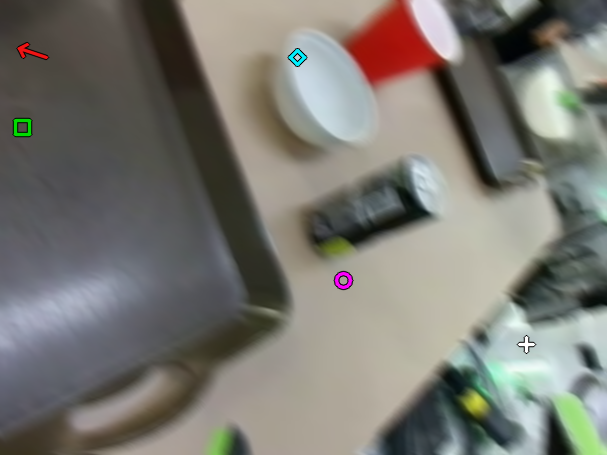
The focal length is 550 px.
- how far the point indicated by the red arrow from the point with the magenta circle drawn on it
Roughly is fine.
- 337 mm.
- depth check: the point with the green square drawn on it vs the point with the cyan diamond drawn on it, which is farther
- The point with the cyan diamond drawn on it.
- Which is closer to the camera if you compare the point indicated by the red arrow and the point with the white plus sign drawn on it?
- The point indicated by the red arrow.
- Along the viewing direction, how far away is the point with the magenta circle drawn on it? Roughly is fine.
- 509 mm.
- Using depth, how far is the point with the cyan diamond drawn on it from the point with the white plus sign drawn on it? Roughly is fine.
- 690 mm.
